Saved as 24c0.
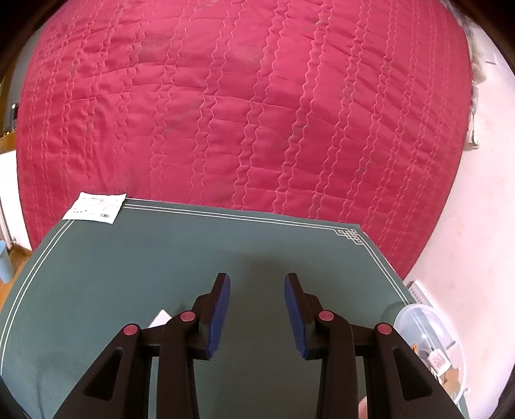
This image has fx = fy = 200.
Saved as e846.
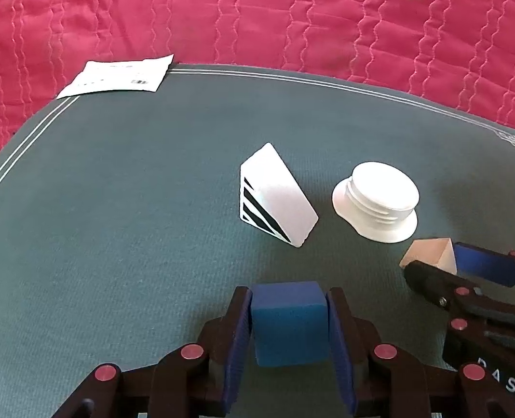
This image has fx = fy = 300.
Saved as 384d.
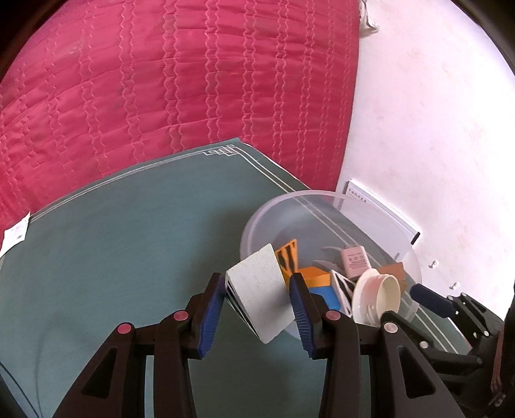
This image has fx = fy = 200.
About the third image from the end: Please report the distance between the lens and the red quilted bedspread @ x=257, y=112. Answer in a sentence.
From the look of it, the red quilted bedspread @ x=257, y=112 is 37.0 centimeters from the camera.
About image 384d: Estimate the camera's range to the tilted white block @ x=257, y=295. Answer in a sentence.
From the look of it, the tilted white block @ x=257, y=295 is 10.2 centimeters from the camera.
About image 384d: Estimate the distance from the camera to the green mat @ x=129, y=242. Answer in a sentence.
The green mat @ x=129, y=242 appears at a camera distance of 23.9 centimeters.
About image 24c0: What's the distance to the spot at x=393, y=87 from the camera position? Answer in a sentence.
The spot at x=393, y=87 appears at a camera distance of 34.3 centimeters.
